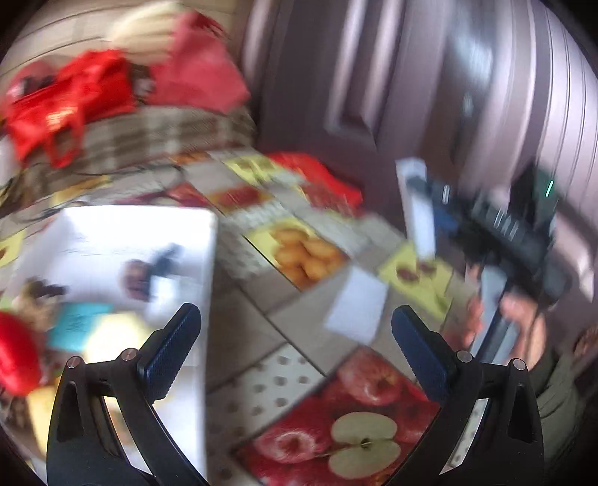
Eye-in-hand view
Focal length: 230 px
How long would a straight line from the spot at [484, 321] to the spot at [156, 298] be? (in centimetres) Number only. 26.3
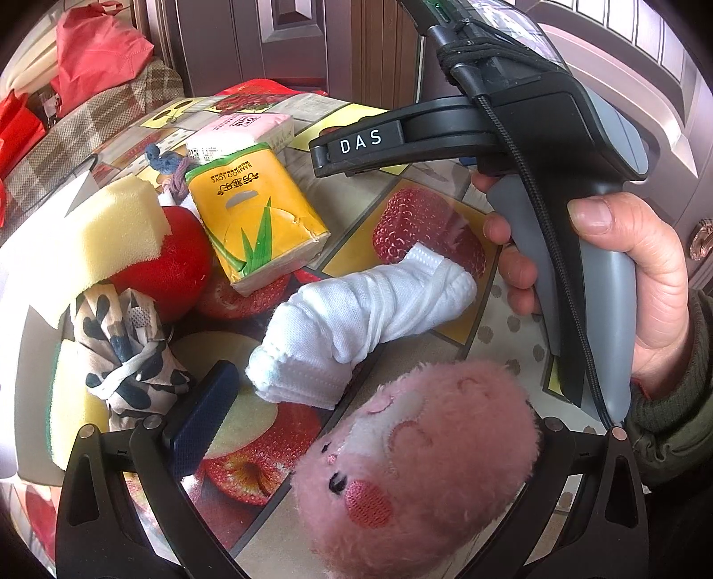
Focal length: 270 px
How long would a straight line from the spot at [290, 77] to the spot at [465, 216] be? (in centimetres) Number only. 66.7
